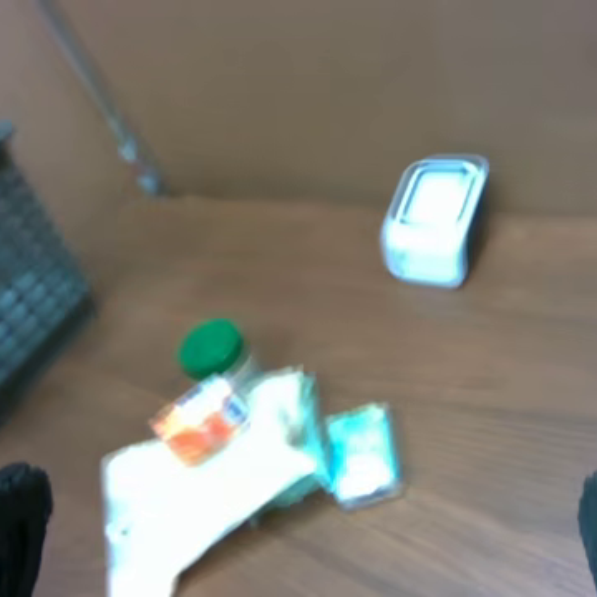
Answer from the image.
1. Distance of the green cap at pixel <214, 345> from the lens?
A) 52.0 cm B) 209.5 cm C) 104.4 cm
A
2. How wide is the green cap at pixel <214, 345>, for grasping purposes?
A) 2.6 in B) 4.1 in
A
